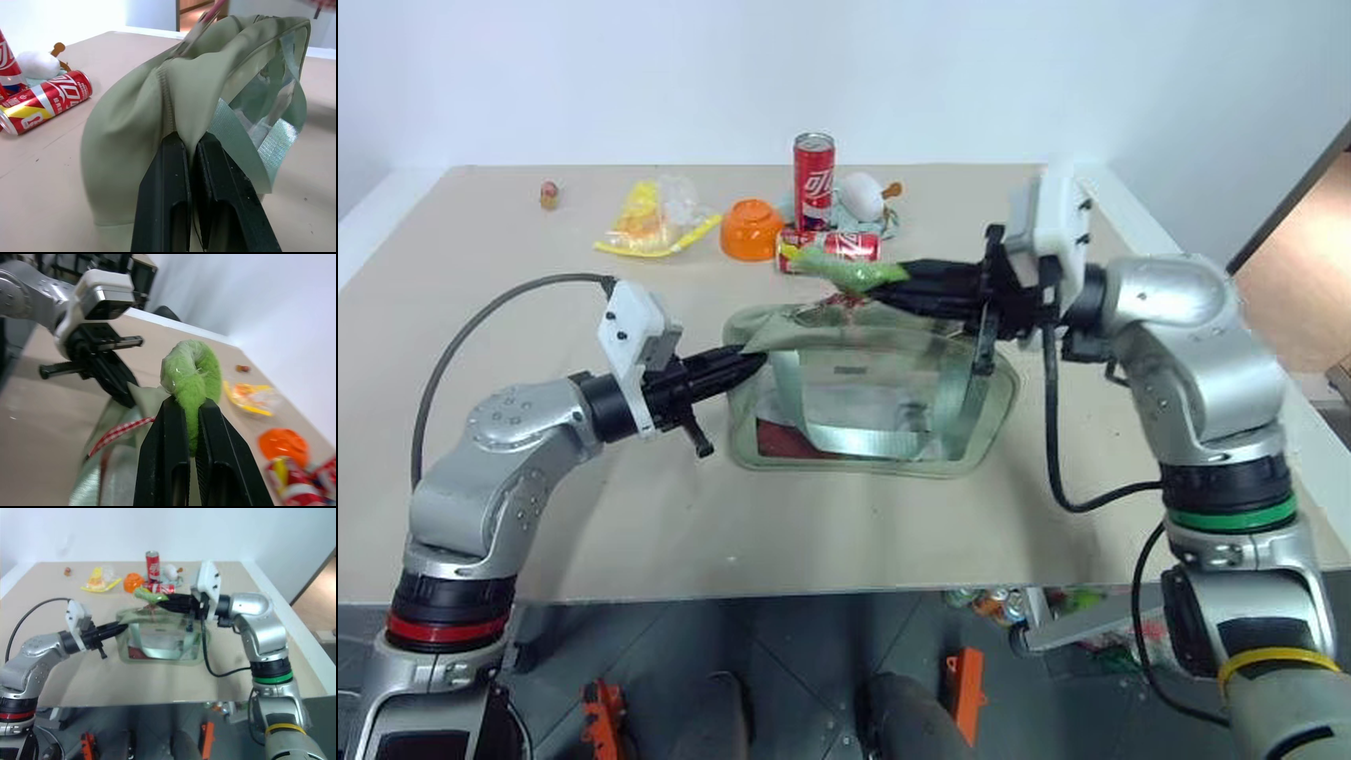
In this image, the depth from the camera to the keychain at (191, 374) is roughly eight centimetres.
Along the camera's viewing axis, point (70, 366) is twenty-two centimetres out.
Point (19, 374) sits thirty-six centimetres from the camera.
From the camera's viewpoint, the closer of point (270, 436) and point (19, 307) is point (19, 307).
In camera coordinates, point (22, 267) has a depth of twenty-five centimetres.
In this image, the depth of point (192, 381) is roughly eight centimetres.
